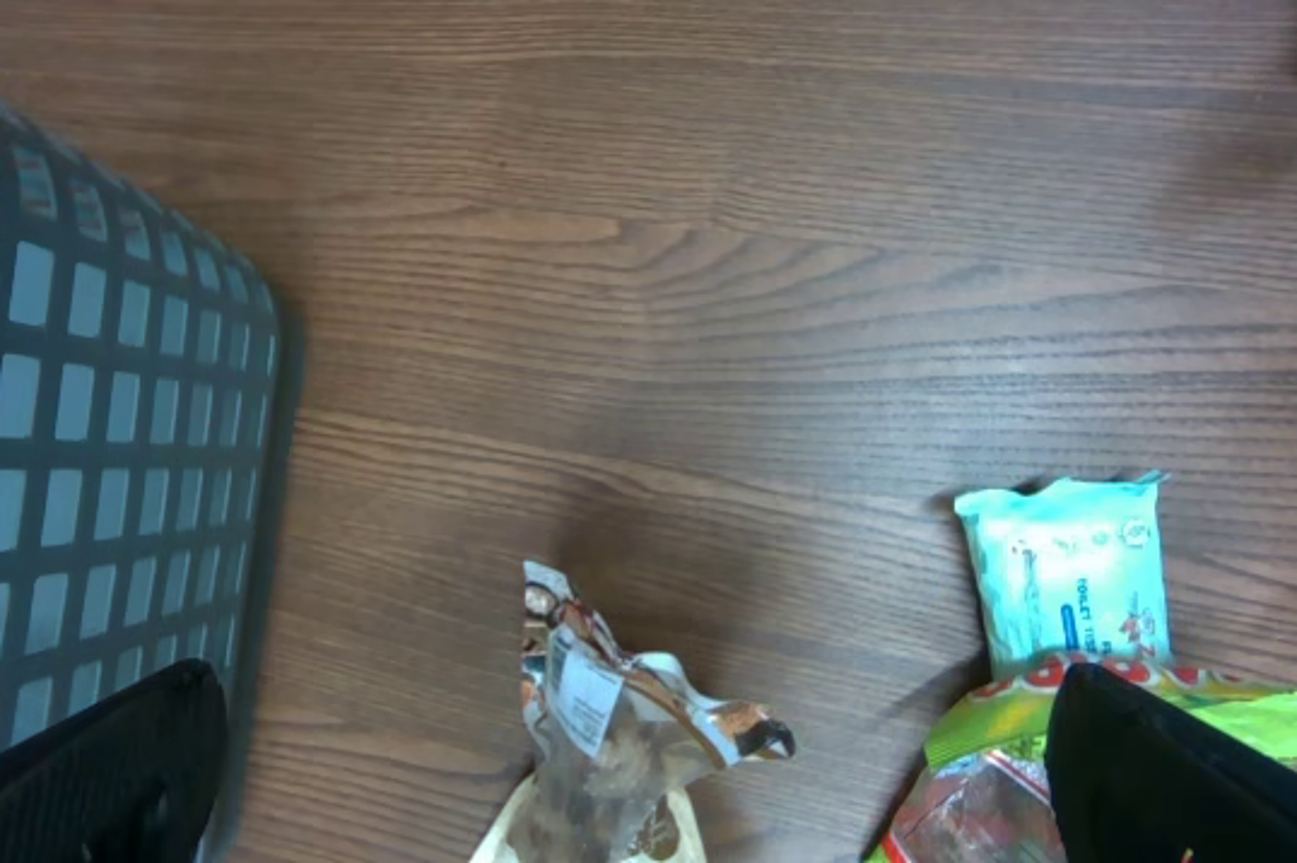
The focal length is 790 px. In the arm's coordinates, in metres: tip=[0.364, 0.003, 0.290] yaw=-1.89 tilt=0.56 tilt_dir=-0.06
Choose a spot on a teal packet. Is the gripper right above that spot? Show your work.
Teal packet: at (1064, 541)
Spot straight below the gripper: (721, 552)
Gap right in the picture ~ 0.144 m
Gap up in the picture ~ 0.010 m
Picture right, in the arm's axes = (cos(yaw), sin(yaw)) = (cos(-1.89), sin(-1.89)) = (-0.314, -0.949)
Picture up, in the arm's axes = (-sin(yaw), cos(yaw)) = (0.949, -0.314)
Move = gap right * picture right + gap up * picture up = 0.144 * (-0.314, -0.949) + 0.010 * (0.949, -0.314) = (-0.036, -0.140) m
Goal = tip + move = (0.364, 0.003) + (-0.036, -0.140) = (0.328, -0.137) m
Length of the move = sqrt((-0.036)**2 + (-0.140)**2) = 0.145 m
Lined up (within 0.02 m)? 0.145 >= 0.02, so no
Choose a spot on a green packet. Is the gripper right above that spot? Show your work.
Green packet: at (1274, 717)
Spot straight below the gripper: (721, 552)
Gap right in the picture ~ 0.192 m
Gap up in the picture ~ -0.047 m
Picture right, in the arm's axes = (cos(yaw), sin(yaw)) = (cos(-1.89), sin(-1.89)) = (-0.314, -0.949)
Picture up, in the arm's axes = (-sin(yaw), cos(yaw)) = (0.949, -0.314)
Move = gap right * picture right + gap up * picture up = 0.192 * (-0.314, -0.949) + (-0.047) * (0.949, -0.314) = (-0.105, -0.167) m
Goal = tip + move = (0.364, 0.003) + (-0.105, -0.167) = (0.259, -0.164) m
Length of the move = sqrt((-0.105)**2 + (-0.167)**2) = 0.197 m
Lined up (within 0.02 m)? 0.197 >= 0.02, so no
